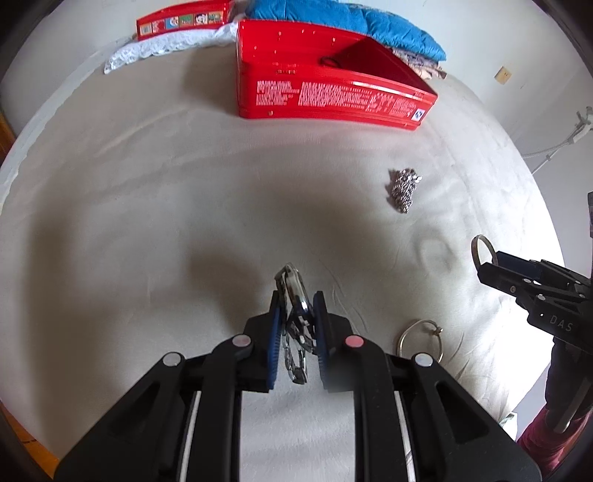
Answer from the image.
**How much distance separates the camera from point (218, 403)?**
1.8 in.

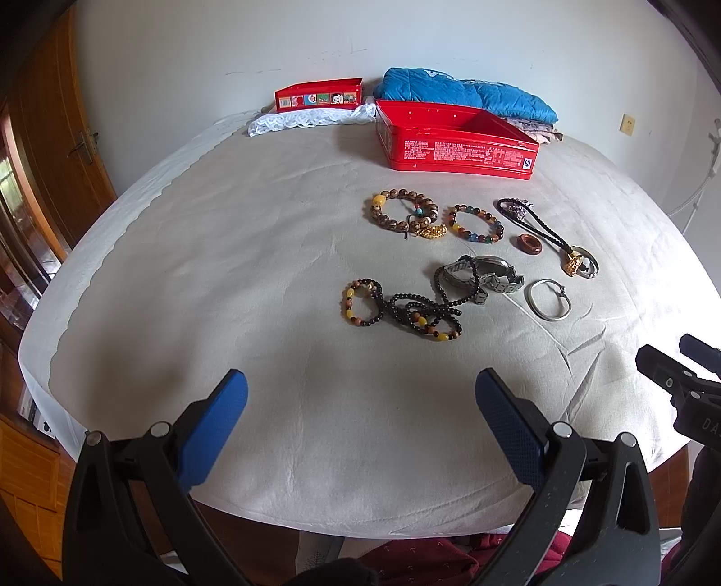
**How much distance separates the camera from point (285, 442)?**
5.9 in.

